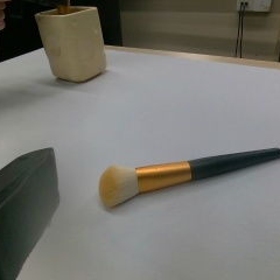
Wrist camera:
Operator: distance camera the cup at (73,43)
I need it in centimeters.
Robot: 40
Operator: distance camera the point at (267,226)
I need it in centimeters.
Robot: 17
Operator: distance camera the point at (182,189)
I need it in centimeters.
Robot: 21
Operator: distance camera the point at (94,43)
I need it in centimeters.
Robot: 43
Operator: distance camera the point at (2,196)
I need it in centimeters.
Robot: 6
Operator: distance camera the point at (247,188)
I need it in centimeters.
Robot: 20
